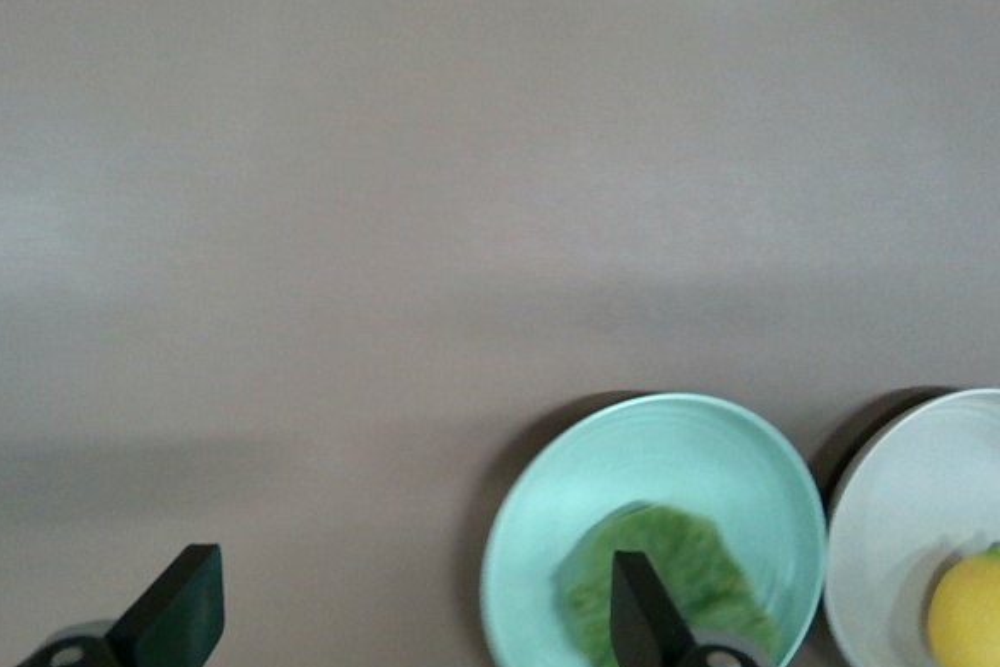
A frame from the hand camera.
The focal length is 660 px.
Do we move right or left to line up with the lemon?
right
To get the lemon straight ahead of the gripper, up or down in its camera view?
down
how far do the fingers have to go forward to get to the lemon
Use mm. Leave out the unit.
189
